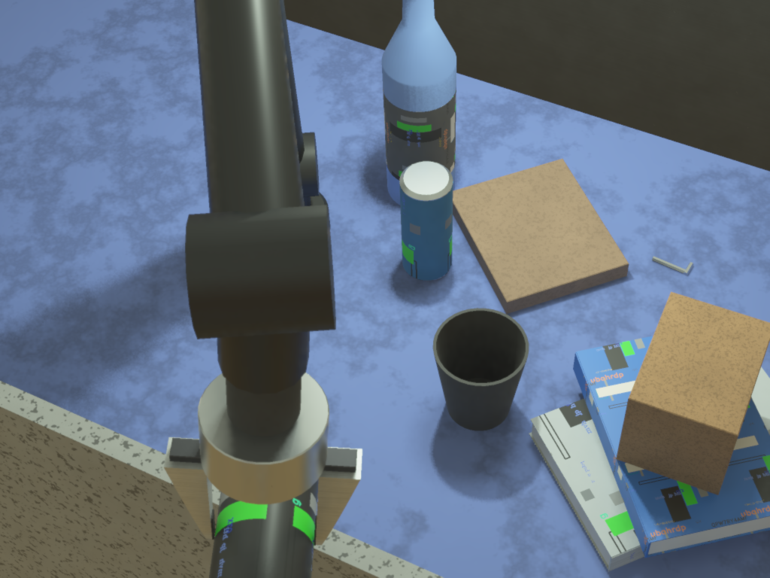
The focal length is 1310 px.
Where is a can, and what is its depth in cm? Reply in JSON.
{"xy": [426, 220], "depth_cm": 130.8}
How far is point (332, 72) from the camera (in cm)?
159.5
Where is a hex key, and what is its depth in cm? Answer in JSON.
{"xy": [674, 266], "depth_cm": 138.5}
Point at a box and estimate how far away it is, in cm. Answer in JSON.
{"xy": [537, 235], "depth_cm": 139.5}
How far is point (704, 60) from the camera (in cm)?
180.7
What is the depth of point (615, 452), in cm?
118.9
